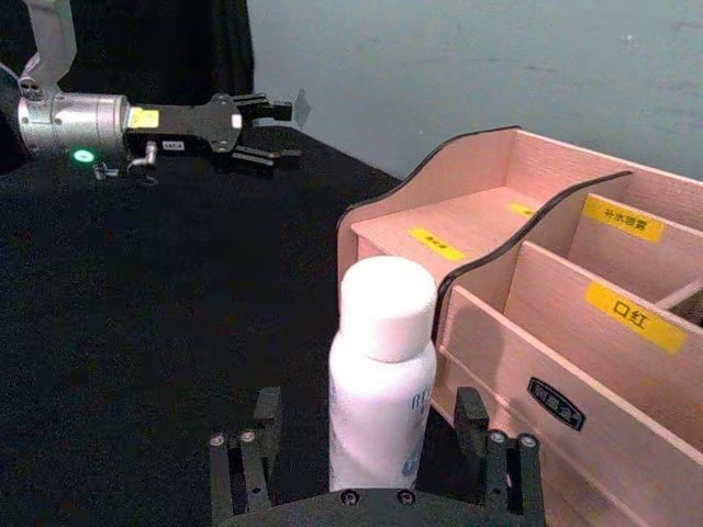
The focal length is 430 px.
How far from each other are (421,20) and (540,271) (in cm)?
41.4

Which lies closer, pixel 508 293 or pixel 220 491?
pixel 220 491

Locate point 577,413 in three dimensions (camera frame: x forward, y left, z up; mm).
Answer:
(198, -105, -69)

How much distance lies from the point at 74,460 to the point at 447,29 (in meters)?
0.546

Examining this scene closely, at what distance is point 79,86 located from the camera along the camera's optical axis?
2.609 feet

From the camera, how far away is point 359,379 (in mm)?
162

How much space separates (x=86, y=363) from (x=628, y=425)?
13.21 inches

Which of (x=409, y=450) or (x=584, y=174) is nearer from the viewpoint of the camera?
(x=409, y=450)

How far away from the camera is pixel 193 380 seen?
0.993 ft

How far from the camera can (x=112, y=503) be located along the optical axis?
22.8cm

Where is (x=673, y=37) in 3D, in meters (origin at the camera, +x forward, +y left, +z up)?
(0.337, -0.255, 0.177)

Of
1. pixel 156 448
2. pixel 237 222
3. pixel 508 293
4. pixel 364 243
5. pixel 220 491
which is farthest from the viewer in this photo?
pixel 237 222

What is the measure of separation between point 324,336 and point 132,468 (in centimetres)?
15.7

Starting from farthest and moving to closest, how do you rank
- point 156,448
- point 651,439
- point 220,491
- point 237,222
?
point 237,222 → point 156,448 → point 651,439 → point 220,491

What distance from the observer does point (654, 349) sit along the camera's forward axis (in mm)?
217

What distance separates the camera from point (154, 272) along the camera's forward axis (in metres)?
0.417

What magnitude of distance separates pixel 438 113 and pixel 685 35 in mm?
272

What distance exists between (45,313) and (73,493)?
184 mm

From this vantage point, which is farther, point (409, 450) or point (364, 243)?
point (364, 243)

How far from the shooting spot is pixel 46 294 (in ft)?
1.249

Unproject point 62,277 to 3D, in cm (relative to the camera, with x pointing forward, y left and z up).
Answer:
(40.5, 27.1, -1.3)

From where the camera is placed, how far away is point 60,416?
273mm

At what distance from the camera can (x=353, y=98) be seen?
70.2 cm
